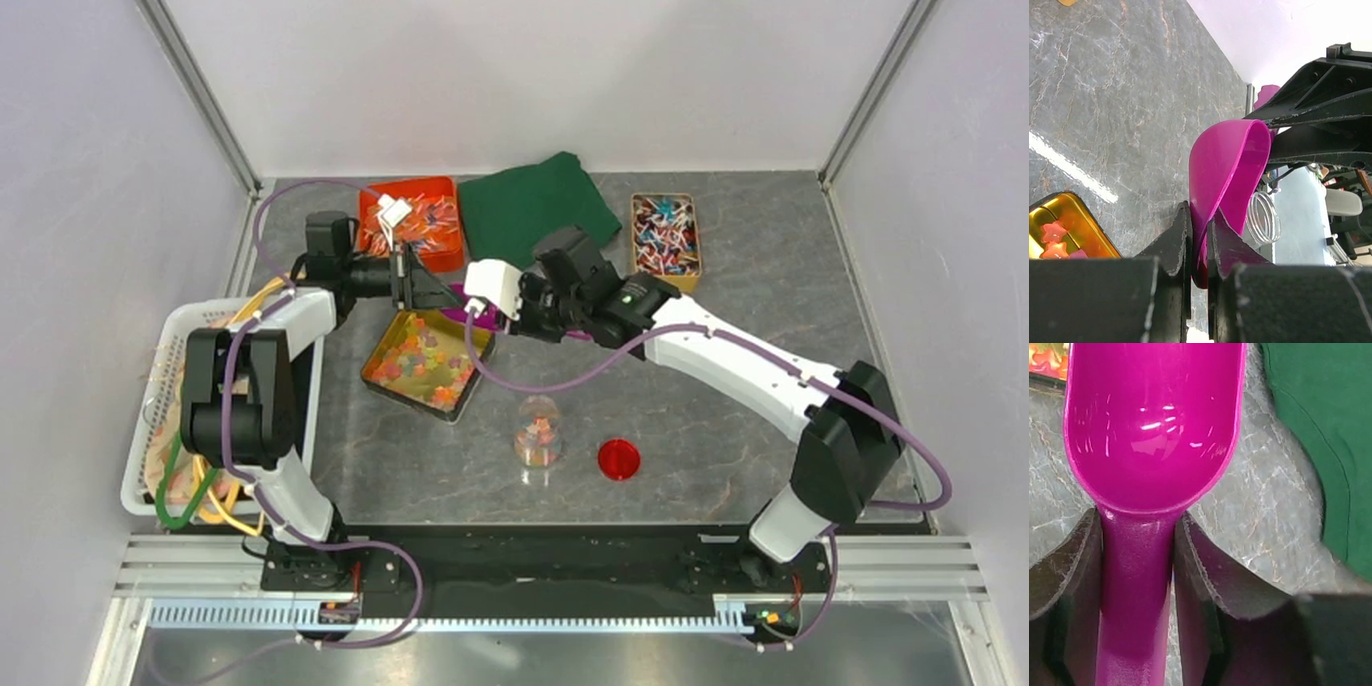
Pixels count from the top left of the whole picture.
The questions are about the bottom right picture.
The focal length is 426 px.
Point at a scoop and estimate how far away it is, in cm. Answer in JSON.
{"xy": [1153, 384], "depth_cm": 15.6}
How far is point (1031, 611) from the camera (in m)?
0.067
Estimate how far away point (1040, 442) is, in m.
0.310
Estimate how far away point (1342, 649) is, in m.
0.031
